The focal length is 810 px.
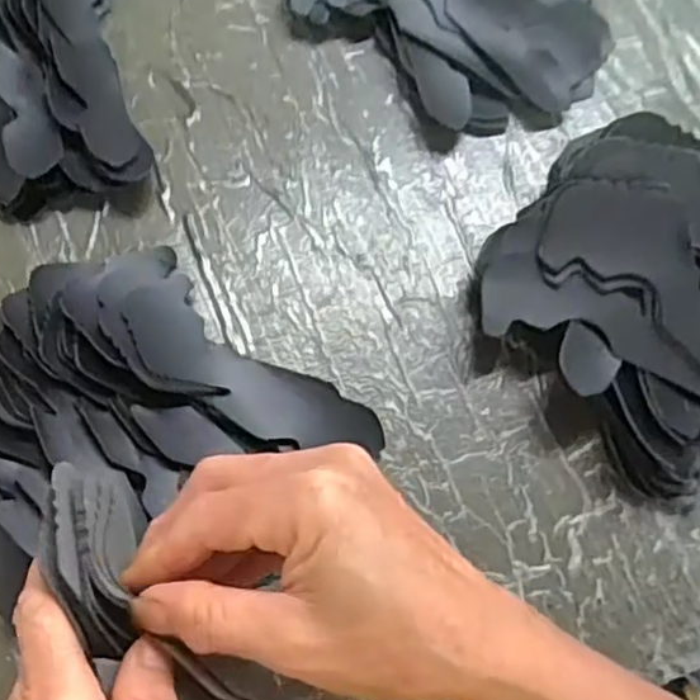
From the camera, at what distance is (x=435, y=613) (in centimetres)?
23.7

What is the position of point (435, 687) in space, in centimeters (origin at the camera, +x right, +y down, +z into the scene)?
(2.5, 10.1, 23.5)

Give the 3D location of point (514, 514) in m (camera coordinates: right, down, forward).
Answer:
(0.077, 0.080, 0.393)

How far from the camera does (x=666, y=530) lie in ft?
1.295

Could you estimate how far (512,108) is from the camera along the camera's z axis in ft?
1.514

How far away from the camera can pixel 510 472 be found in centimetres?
40.1

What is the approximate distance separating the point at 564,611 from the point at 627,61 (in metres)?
0.294

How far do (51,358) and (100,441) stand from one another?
0.157 feet

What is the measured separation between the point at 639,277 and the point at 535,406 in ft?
0.244

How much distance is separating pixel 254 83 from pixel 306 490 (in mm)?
291

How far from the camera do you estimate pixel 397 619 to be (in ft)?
0.761

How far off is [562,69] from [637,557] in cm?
25.6

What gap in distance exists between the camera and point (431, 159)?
1.484 ft

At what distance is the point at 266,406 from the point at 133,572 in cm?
13.7

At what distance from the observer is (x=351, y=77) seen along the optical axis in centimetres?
46.6

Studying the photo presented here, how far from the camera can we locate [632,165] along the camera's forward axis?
1.332ft

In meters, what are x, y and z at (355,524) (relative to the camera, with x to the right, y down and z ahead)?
(0.001, 0.052, 0.237)

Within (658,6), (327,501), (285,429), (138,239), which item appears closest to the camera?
(327,501)

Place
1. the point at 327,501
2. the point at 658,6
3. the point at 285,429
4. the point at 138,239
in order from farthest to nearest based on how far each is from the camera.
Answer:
the point at 658,6 > the point at 138,239 > the point at 285,429 > the point at 327,501

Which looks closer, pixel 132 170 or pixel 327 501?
pixel 327 501

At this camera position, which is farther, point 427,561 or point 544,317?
point 544,317

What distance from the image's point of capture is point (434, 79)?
449 mm
